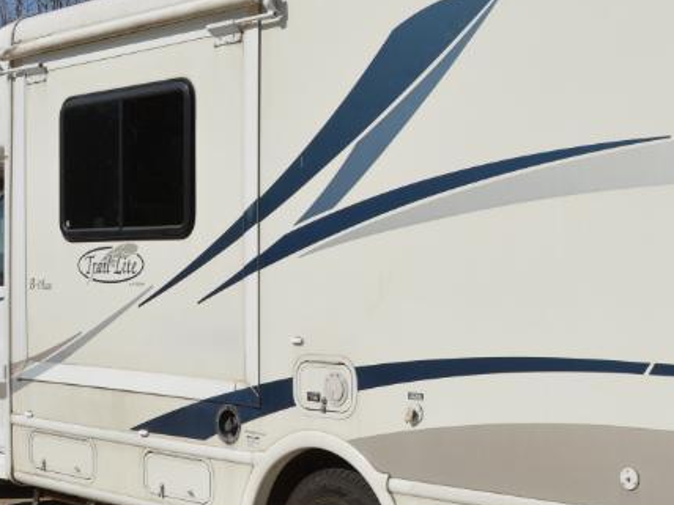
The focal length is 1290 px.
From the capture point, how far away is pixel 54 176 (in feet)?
21.4

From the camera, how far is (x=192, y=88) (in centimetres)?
568

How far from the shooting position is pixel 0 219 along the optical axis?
23.9 feet

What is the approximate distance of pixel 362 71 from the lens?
4.92 m

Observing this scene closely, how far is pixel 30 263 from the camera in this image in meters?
6.69

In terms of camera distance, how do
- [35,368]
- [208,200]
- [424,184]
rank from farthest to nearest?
[35,368] → [208,200] → [424,184]

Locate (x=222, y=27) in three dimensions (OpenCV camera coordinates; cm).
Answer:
(-47, -94, 549)

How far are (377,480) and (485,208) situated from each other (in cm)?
111

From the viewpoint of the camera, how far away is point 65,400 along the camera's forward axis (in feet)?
20.9

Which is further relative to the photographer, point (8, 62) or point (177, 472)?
point (8, 62)

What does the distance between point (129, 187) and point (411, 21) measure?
1.84 metres

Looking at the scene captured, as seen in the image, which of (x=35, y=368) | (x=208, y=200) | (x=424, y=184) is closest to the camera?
(x=424, y=184)

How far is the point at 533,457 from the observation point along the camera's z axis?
425cm

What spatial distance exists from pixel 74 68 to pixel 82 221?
0.74 meters

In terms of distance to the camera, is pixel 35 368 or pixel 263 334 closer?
pixel 263 334

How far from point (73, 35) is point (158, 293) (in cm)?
139

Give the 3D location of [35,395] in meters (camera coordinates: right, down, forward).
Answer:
(-1.47, 0.71, 6.61)

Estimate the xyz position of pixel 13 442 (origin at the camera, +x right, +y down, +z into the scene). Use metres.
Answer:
(-1.62, 0.96, 6.78)

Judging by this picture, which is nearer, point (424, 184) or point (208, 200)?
point (424, 184)

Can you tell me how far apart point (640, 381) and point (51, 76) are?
3.71 m

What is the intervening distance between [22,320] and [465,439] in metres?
3.04

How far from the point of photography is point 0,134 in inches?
278

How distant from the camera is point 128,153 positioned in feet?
19.7
